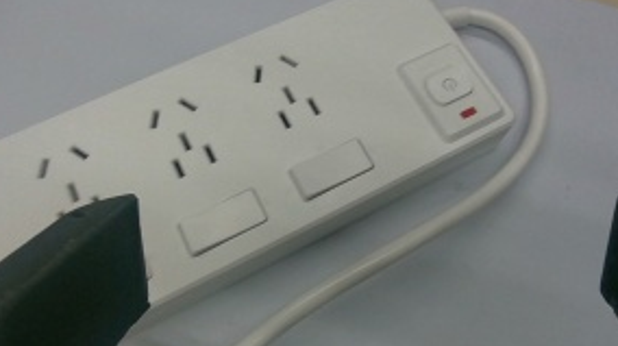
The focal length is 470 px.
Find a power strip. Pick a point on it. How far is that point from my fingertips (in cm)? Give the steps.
Where the fingertips would meet: pixel (365, 207), depth ~ 11.2 cm
Power strip: pixel (281, 131), depth ~ 18.2 cm
Forward = object depth - fingertip depth = 18.2 - 11.2 = 7.0 cm
Right of the fingertips ~ -2.6 cm
Down from the fingertips ~ -2.5 cm
Straight-line distance = sqrt(forward**2 + right**2 + down**2) = sqrt(7.0**2 + (-2.6)**2 + (-2.5)**2) = 7.9 cm
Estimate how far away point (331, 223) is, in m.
0.180
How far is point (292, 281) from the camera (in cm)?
18.6
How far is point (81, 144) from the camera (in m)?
0.178
